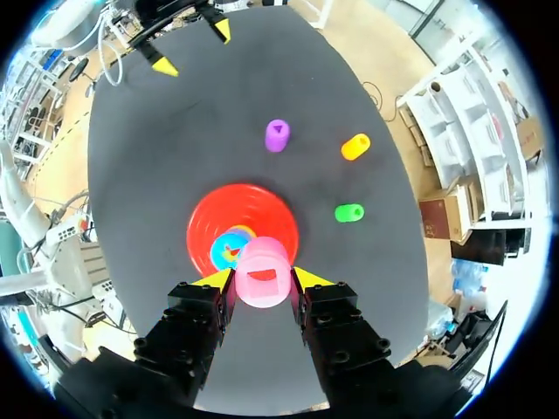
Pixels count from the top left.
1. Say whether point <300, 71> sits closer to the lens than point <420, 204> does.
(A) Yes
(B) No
(A) Yes
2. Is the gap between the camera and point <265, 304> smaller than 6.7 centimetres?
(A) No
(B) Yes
(A) No
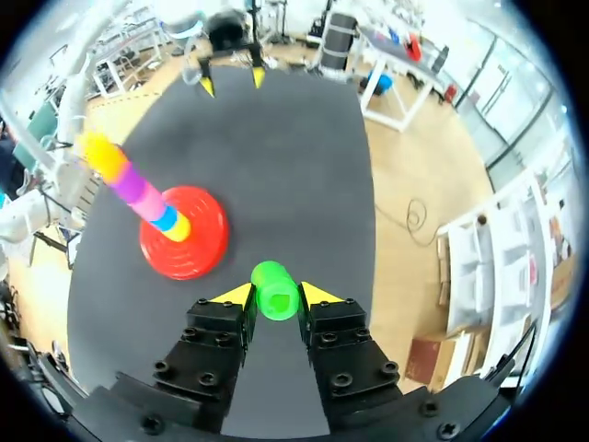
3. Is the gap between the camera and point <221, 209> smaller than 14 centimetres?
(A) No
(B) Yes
(A) No
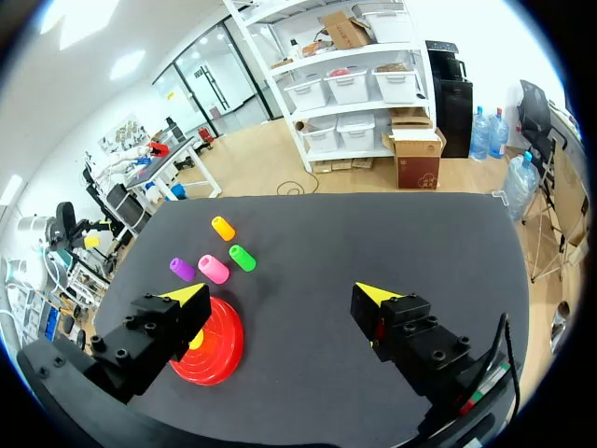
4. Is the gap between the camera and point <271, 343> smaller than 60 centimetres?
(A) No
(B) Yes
(B) Yes
